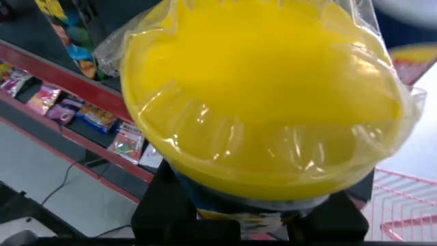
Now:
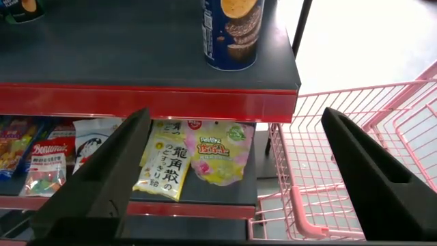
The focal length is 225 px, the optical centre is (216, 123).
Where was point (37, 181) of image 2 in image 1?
[122, 144]
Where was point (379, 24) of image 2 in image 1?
out of view
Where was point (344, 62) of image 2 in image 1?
out of view
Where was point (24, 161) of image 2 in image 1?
[117, 123]
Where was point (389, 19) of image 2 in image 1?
out of view
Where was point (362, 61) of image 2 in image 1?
out of view
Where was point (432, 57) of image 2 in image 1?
out of view
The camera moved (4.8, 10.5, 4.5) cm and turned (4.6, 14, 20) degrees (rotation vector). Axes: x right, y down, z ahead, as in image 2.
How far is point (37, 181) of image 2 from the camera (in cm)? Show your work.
Same point in image 1: (122, 144)
Lens distortion: small
Without the rotation = (122, 144) rotated by (-4.6, -14, -20) degrees = (67, 213)
Disparity in y = 213 - 181 = 32 px
Pixels from centre = 213 - 123 = 90 px
Depth = (focal length · move down - pixels from centre · move ahead) / disparity = (225 · 10.5 - 90 · 4.5) / 32 = (2362.5 - 405) / 32 = 1957.5 / 32 = 61.2 cm
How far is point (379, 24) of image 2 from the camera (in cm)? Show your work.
Same point in image 1: out of view, so can't triangulate
Depth ≈ 224.4 cm
